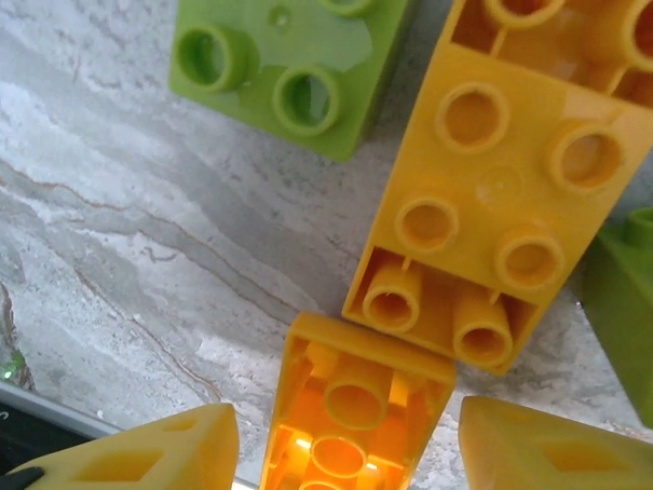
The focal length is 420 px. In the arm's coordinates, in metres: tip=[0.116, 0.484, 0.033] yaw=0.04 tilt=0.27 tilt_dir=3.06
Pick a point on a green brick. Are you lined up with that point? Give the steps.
Green brick: at (636, 277)
Where the gripper would land: (348, 419)
Offset right in the picture ≈ 0.045 m
Offset up in the picture ≈ 0.042 m
Picture right, in the arm's axes = (cos(yaw), sin(yaw)) = (cos(0.04), sin(0.04)) = (0.999, 0.040)
Picture up, in the arm's axes = (-sin(yaw), cos(yaw)) = (-0.040, 0.999)
Move = offset right × picture right + offset up × picture up = 0.045 × (0.999, 0.040) + 0.042 × (-0.040, 0.999) = (0.043, 0.044) m
New position = tip + move = (0.116, 0.484) + (0.043, 0.044) = (0.159, 0.528) m
Length of the move = √(0.043² + 0.044²) = 0.062 m
Lined up (within 0.02 m)? 0.062 ≥ 0.02, so no
